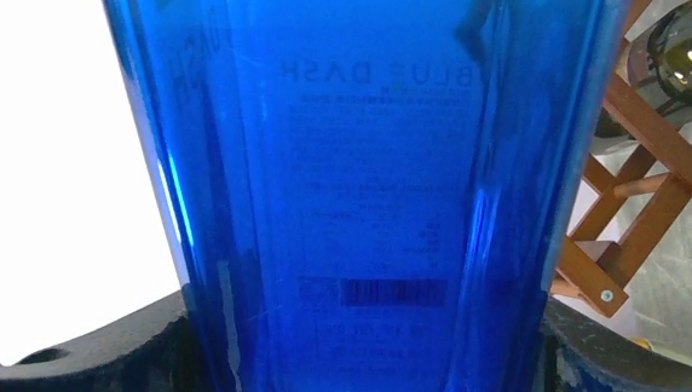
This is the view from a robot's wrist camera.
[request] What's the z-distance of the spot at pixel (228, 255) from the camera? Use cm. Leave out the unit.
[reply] 9
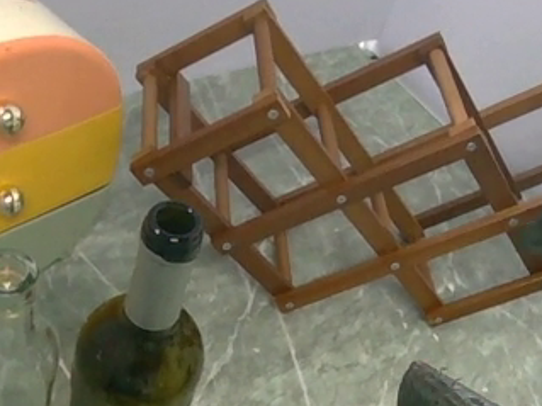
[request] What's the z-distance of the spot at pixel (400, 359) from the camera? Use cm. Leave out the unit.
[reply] 69
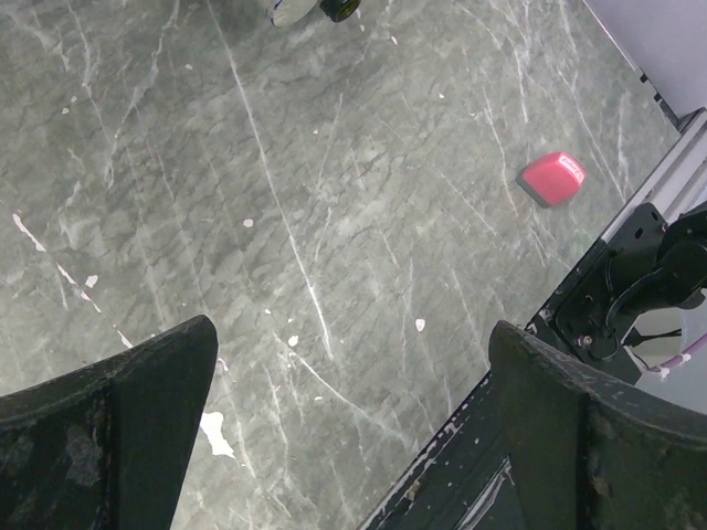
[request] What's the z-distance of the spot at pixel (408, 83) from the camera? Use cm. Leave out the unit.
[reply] 44
